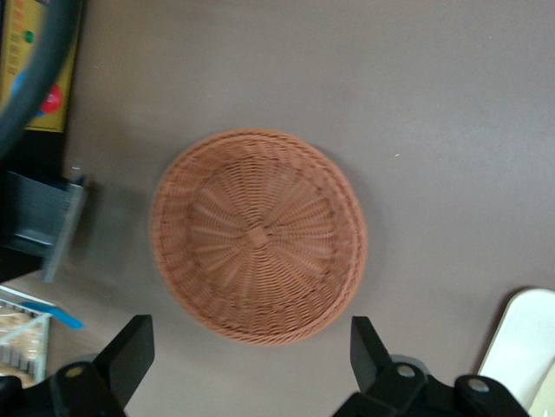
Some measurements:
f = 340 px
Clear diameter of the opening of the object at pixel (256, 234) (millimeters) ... 276
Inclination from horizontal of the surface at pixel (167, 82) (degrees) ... 0
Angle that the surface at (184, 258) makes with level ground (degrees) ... 51
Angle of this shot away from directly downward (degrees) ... 16
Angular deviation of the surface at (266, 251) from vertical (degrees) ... 88
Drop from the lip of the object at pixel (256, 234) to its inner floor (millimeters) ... 43
